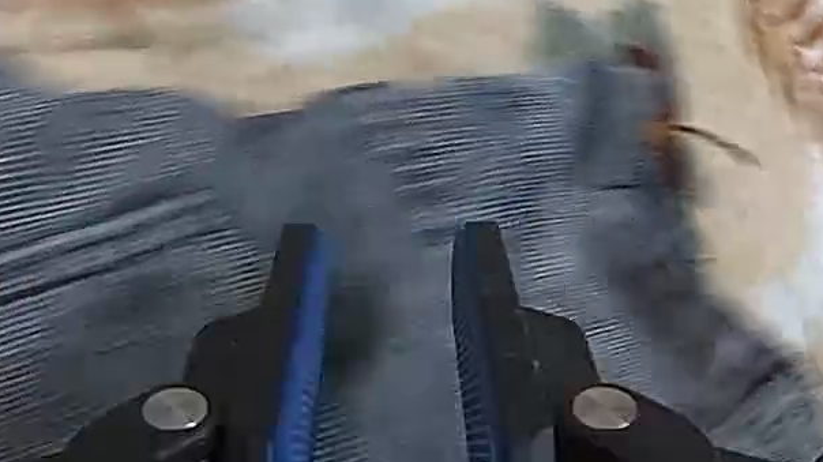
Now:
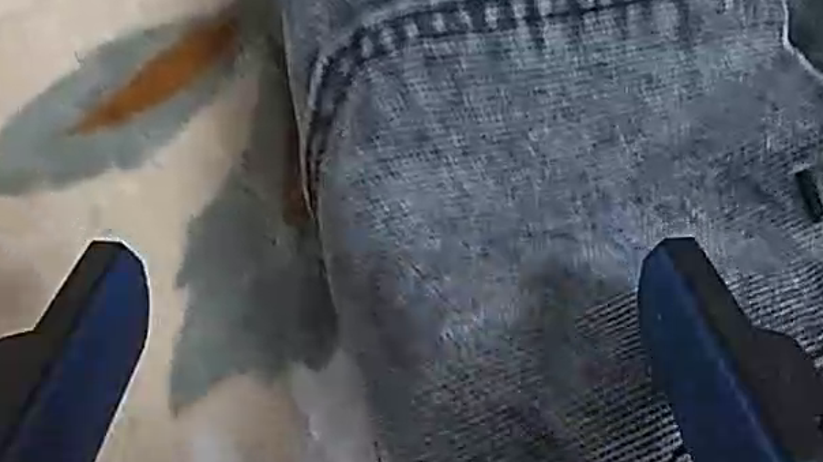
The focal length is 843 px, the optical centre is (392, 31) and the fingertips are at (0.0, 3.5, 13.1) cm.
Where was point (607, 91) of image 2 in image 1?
[26, 379]
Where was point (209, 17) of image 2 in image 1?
out of view
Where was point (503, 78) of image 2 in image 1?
out of view
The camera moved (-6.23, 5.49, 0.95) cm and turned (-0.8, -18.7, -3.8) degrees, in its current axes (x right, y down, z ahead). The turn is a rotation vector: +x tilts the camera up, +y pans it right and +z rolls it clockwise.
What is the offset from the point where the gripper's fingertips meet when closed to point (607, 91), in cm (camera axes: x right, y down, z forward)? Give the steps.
In image 1: (26, 379)
Lens distortion: too large to triangulate
Depth by eye ≈ 14.3 cm
Right of the camera = (x - centre x) * depth / focal length = (607 - 392) * 14.3 / 843 = 3.6 cm
Down from the camera = (y - centre y) * depth / focal length = (91 - 31) * 14.3 / 843 = 1.0 cm
Offset = (right, down, depth) - fingertips = (3.6, 1.0, 14.3) - (0.0, 3.5, 13.1) = (3.6, -2.5, 1.2) cm
Between the fingers? no
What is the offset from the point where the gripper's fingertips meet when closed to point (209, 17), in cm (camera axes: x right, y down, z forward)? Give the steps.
In image 1: out of view, so can't triangulate
Depth by eye ≈ 20.4 cm
Right of the camera = (x - centre x) * depth / focal length = (209 - 392) * 20.4 / 843 = -4.4 cm
Down from the camera = (y - centre y) * depth / focal length = (17 - 31) * 20.4 / 843 = -0.3 cm
Offset = (right, down, depth) - fingertips = (-4.4, -0.3, 20.4) - (0.0, 3.5, 13.1) = (-4.4, -3.8, 7.3) cm
Between the fingers? no
